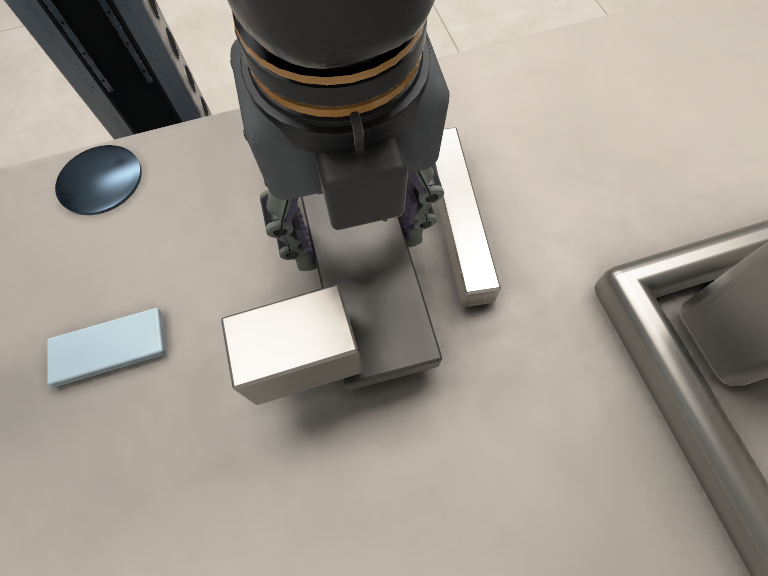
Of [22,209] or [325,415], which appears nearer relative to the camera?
[325,415]

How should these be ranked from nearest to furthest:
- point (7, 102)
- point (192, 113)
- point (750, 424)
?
point (750, 424) < point (192, 113) < point (7, 102)

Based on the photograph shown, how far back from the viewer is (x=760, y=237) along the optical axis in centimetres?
31.4

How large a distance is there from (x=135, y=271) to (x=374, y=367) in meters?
0.201

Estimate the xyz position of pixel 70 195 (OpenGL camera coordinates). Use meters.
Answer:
(-0.249, 0.073, -0.377)

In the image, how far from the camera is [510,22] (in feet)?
5.942

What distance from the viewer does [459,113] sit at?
0.403 m

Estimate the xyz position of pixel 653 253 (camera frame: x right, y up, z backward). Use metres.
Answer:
(0.193, 0.025, -0.340)

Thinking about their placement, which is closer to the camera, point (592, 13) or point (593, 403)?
point (593, 403)

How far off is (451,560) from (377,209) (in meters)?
0.202

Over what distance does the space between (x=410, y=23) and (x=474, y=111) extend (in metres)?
0.292

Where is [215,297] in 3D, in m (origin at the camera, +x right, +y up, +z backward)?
(-0.120, -0.007, -0.339)

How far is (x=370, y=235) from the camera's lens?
307 millimetres

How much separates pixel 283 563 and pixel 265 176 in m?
0.214

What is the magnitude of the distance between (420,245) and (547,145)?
0.457 feet

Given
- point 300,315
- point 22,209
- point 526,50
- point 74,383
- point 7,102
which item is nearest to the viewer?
point 300,315

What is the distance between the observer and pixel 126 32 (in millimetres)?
850

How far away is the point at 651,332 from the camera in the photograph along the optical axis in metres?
0.291

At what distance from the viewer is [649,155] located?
14.82 inches

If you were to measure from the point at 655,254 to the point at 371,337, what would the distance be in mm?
198

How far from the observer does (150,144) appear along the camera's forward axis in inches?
15.80

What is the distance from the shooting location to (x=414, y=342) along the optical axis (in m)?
0.282

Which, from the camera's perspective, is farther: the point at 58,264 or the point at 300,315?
the point at 58,264
